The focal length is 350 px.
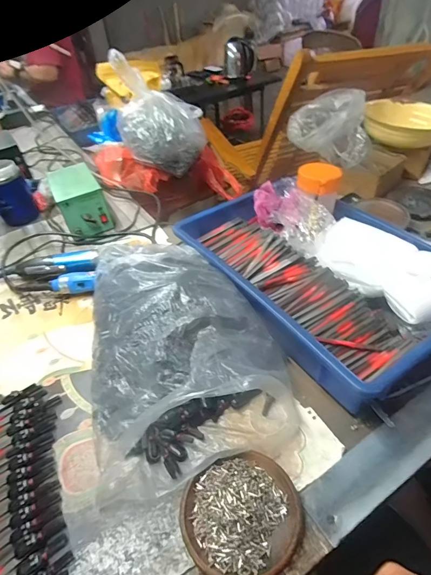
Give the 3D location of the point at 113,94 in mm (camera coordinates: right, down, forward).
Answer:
(-317, -599, 1097)

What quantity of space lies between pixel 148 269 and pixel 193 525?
32.1cm

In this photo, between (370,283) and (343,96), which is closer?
(370,283)

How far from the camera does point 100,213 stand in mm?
734

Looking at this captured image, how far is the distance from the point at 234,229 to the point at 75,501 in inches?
17.61

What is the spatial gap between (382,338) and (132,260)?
1.201 feet

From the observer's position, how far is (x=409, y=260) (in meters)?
0.506

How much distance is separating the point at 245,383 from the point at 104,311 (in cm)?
24.9

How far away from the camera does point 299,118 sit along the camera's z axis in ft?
2.514

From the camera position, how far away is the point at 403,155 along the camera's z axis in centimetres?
76.4

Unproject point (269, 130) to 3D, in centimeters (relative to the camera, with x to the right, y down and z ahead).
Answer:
(16.6, -48.4, 109.1)

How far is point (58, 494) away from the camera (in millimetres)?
381

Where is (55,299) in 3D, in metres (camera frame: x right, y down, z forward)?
(-0.279, 0.020, 0.618)

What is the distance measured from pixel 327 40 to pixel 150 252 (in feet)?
6.236

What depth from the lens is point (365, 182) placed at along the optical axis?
0.739m

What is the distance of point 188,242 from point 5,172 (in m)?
0.468

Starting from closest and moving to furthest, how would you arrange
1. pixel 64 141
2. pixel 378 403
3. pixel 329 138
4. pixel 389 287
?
pixel 378 403, pixel 389 287, pixel 329 138, pixel 64 141

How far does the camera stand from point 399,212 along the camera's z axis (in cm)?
67.3

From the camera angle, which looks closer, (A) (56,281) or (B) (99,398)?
(B) (99,398)

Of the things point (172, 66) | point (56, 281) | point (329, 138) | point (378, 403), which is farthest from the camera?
point (172, 66)

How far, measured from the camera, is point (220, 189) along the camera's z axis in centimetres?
102.2

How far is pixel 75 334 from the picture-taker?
554 mm
